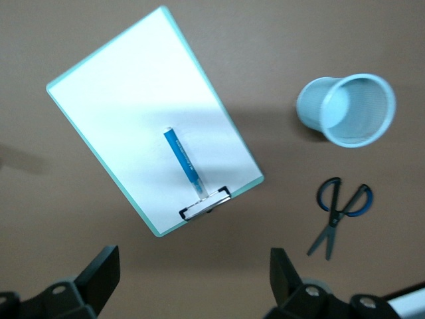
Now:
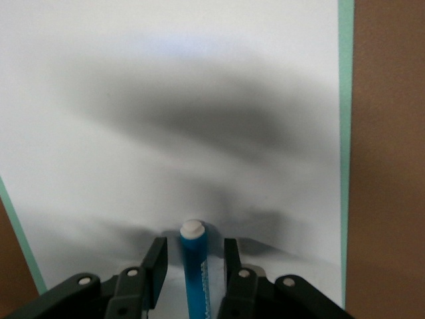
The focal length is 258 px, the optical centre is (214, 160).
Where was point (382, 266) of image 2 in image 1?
[245, 114]
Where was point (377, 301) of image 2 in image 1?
[253, 130]
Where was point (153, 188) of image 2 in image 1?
[147, 122]
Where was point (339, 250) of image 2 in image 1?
[225, 115]
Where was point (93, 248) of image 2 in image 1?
[135, 159]
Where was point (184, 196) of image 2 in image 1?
[159, 120]
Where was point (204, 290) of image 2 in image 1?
[181, 151]
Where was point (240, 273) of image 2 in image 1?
on the gripper
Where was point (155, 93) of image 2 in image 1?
[132, 86]
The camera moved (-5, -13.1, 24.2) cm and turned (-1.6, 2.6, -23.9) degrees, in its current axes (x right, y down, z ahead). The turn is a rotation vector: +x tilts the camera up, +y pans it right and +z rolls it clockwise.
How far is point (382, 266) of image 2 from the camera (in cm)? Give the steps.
Match in image 1: (245, 114)
Lens distortion: small
Without the rotation = (245, 114) rotated by (1.6, -2.6, 23.9) degrees = (251, 121)
Parallax in y = 121 - 266 = -145 px
Pixels from centre = 121 - 160 = -39 px
Depth = (focal length · move down - pixels from centre · move ahead) / parallax = (258 · (-13.1) - (-39) · 24.2) / (-145) = (-3379.8 - (-943.8)) / (-145) = -2436 / (-145) = 16.8 cm
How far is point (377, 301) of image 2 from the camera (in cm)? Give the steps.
Match in image 1: (253, 130)
Lens distortion: small
Without the rotation = (253, 130) rotated by (1.6, -2.6, 23.9) degrees = (252, 139)
Parallax in y = 139 - 301 = -162 px
Pixels from centre = 139 - 160 = -21 px
Depth = (focal length · move down - pixels from centre · move ahead) / parallax = (258 · (-13.1) - (-21) · 24.2) / (-162) = (-3379.8 - (-508.2)) / (-162) = -2871.6 / (-162) = 17.7 cm
